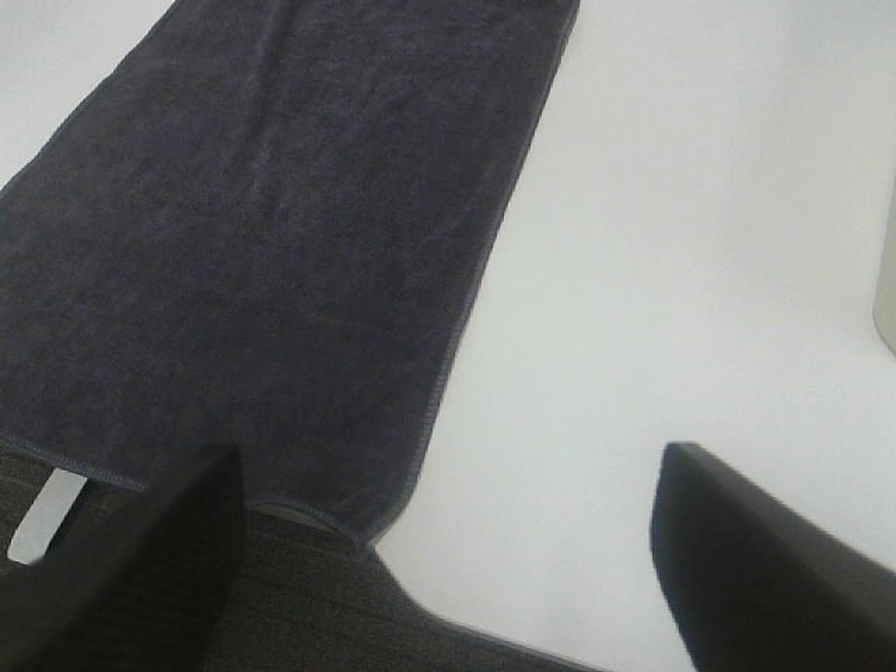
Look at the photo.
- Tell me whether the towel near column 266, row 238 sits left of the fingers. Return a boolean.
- true
